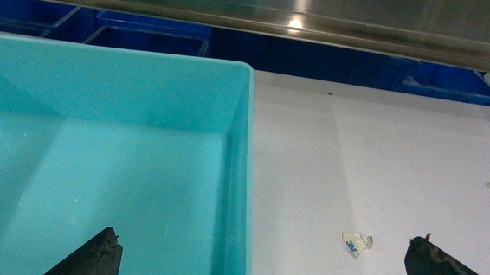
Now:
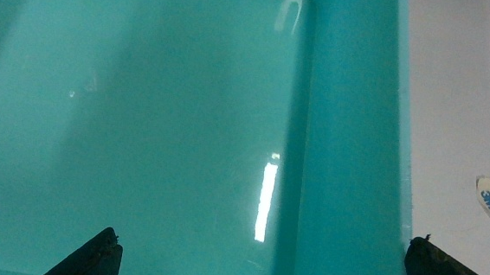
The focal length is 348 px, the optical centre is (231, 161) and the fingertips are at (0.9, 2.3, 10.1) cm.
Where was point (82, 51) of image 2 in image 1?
[84, 175]
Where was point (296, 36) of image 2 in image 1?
[220, 157]
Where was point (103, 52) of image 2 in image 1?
[99, 176]
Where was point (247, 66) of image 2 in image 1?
[190, 176]
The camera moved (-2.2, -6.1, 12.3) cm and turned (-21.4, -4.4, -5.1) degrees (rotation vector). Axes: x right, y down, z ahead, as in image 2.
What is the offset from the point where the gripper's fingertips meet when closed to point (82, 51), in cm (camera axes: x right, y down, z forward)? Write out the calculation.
In image 1: (84, 175)
Lens distortion: small
Without the rotation = (84, 175) rotated by (21.4, 4.4, 5.1) degrees = (112, 29)
Shift in x = 112 - 82 = 30 px
Pixels from centre = 112 - 231 = -119 px
Depth = (focal length * move right - pixels from centre * move ahead) / shift = (348 * (-2.2) - (-119) * 12.3) / 30 = (-765.6 - (-1463.7)) / 30 = 698.1 / 30 = 23.3 cm
Right of the camera = (x - centre x) * depth / focal length = (82 - 231) * 23.3 / 348 = -10.0 cm
Down from the camera = (y - centre y) * depth / focal length = (51 - 161) * 23.3 / 348 = -7.4 cm
From the fingertips = (right, down, depth) - fingertips = (-10.0, -7.4, 23.3) - (0.9, 2.3, 10.1) = (-10.9, -9.7, 13.2) cm
Between the fingers? no
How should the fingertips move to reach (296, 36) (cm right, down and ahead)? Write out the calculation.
In image 1: (220, 157)
Lens distortion: small
Without the rotation = (220, 157) rotated by (21.4, 4.4, 5.1) degrees = (254, 20)
Shift in x = 254 - 296 = -42 px
Pixels from centre = 254 - 231 = 23 px
Depth = (focal length * move right - pixels from centre * move ahead) / shift = (348 * (-2.2) - 23 * 12.3) / (-42) = (-765.6 - 282.9) / (-42) = -1048.5 / (-42) = 25.0 cm
Right of the camera = (x - centre x) * depth / focal length = (296 - 231) * 25.0 / 348 = 4.7 cm
Down from the camera = (y - centre y) * depth / focal length = (36 - 161) * 25.0 / 348 = -9.0 cm
From the fingertips = (right, down, depth) - fingertips = (4.7, -9.0, 25.0) - (0.9, 2.3, 10.1) = (3.8, -11.3, 14.9) cm
Between the fingers? no
